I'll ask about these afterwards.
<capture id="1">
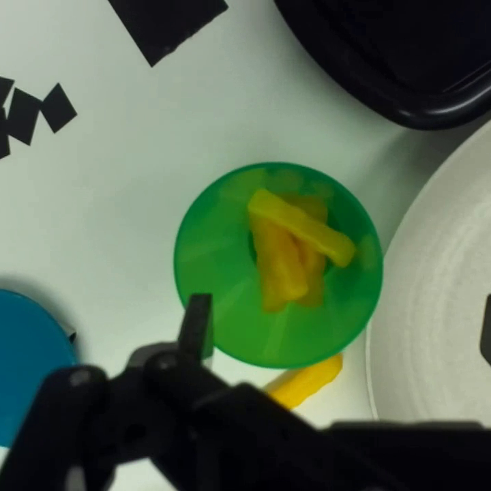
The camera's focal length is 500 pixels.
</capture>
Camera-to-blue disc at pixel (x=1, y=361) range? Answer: Looks like 30 cm.
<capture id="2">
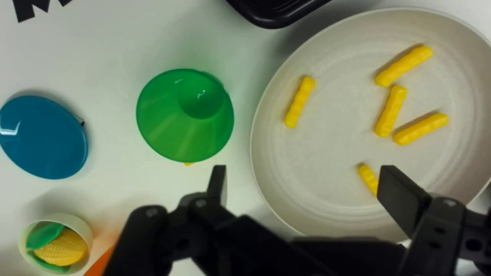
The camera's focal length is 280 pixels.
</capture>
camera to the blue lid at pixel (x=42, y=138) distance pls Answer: That's 31 cm.
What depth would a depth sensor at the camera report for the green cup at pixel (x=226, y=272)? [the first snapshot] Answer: I'd estimate 22 cm.
